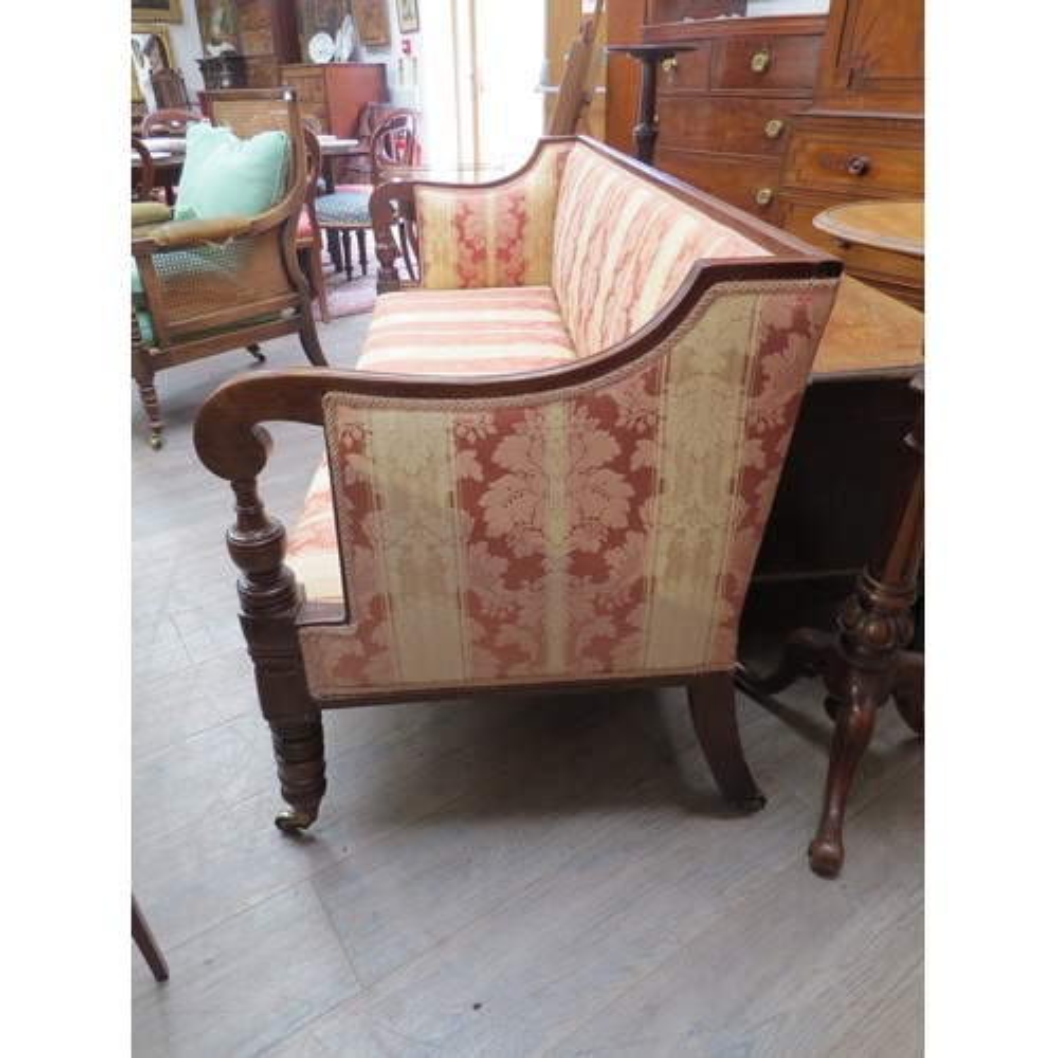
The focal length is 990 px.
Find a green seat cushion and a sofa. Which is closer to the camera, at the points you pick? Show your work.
Green seat cushion: at (229, 172), depth ≈ 339.0 cm
Sofa: at (525, 453), depth ≈ 145.6 cm
Comparison: 145.6 < 339.0
Closer to the camera: sofa
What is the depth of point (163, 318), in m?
3.214
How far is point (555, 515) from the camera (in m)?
1.509
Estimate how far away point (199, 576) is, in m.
2.569
